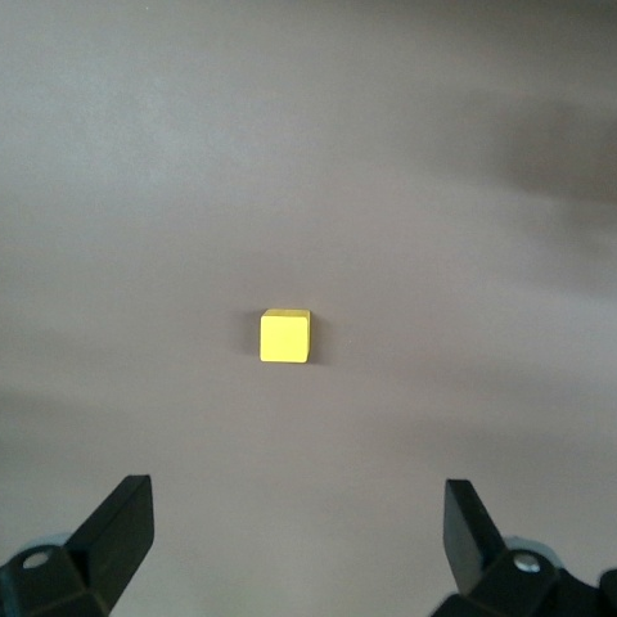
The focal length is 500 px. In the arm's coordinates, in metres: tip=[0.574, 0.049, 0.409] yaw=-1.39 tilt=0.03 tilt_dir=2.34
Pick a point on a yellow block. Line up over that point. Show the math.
Yellow block: at (286, 327)
Going straight down, the gripper lands at: (332, 314)
Gap right in the picture: about -0.049 m
Gap up in the picture: about -0.005 m
Picture right, in the arm's axes = (cos(yaw), sin(yaw)) = (cos(-1.39), sin(-1.39)) = (0.180, -0.984)
Picture up, in the arm's axes = (-sin(yaw), cos(yaw)) = (0.984, 0.180)
Move = gap right * picture right + gap up * picture up = -0.049 * (0.180, -0.984) + (-0.005) * (0.984, 0.180) = (-0.014, 0.047) m
Goal = tip + move = (0.574, 0.049) + (-0.014, 0.047) = (0.560, 0.096) m
Length of the move = sqrt((-0.014)^2 + 0.047^2) = 0.049 m
Lined up before moving (within 0.02 m)? 0.049 >= 0.02, so no
